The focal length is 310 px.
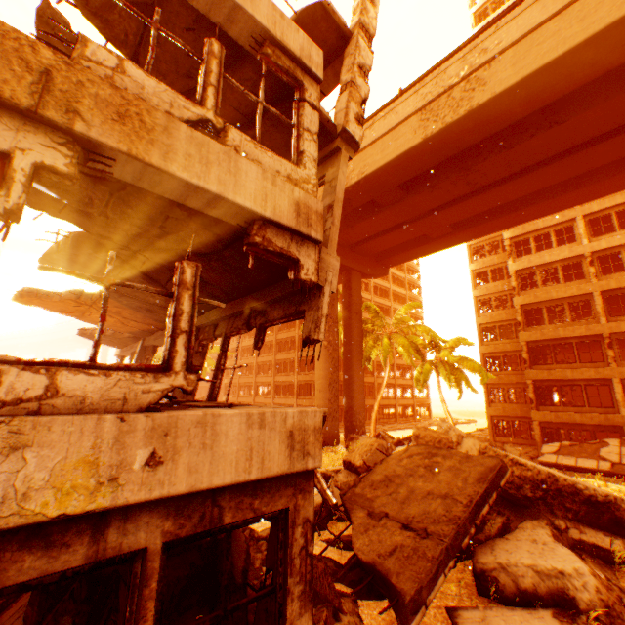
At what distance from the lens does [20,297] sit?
9.38m

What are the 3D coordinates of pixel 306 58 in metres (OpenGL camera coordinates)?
(-0.10, 4.16, -5.11)

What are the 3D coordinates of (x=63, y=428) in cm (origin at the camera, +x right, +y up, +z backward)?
(-181, -84, -227)

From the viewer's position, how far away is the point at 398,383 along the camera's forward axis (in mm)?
47531

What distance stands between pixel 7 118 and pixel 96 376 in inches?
84.2

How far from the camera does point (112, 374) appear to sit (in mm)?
2625

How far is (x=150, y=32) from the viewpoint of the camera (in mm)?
4785

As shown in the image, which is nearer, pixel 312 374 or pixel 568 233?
pixel 568 233

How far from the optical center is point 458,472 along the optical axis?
6.34 meters

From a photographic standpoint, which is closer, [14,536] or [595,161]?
[14,536]

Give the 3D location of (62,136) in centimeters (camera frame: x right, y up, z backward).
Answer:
(-214, 151, -268)

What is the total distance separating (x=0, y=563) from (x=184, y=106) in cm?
427

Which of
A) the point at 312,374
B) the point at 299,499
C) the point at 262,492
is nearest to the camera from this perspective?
the point at 262,492

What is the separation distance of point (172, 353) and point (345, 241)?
22405 millimetres

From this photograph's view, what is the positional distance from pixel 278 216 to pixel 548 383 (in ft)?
89.6

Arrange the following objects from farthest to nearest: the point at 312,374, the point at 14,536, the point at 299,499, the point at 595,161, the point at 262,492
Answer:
the point at 312,374 > the point at 595,161 > the point at 299,499 > the point at 262,492 > the point at 14,536

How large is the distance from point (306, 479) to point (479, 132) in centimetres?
1630

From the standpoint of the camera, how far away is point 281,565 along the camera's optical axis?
3.42 meters

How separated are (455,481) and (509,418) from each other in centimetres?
2851

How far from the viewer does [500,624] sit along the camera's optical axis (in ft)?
14.7

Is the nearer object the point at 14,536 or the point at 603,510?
the point at 14,536

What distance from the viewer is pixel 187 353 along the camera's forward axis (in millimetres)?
3076

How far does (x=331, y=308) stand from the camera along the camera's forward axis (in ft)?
76.4
